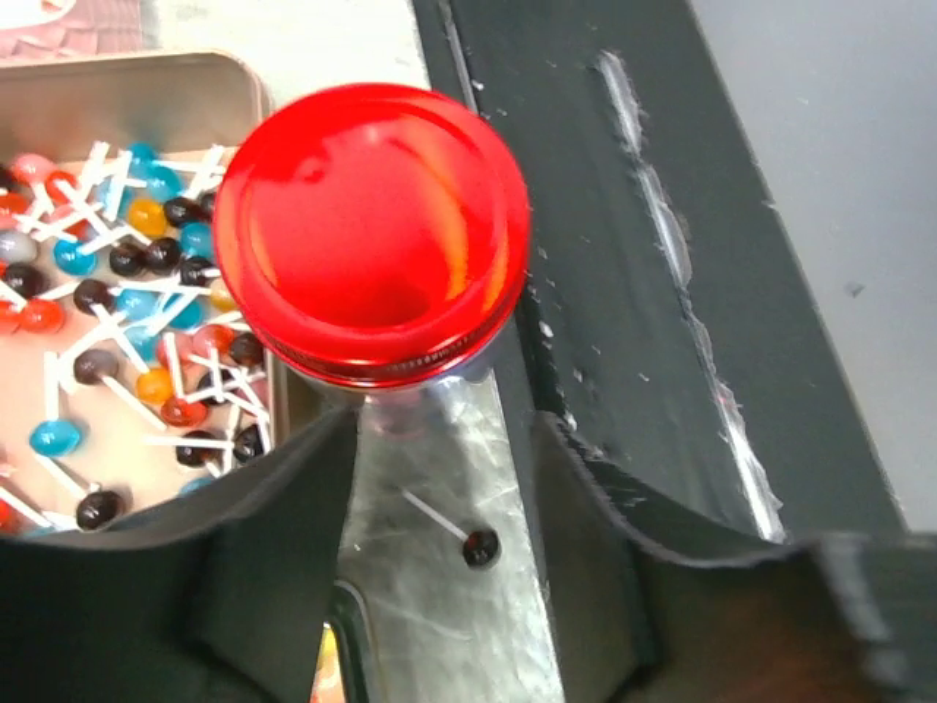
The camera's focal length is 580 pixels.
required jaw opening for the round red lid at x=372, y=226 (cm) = 6.4
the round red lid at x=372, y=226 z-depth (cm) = 11.9
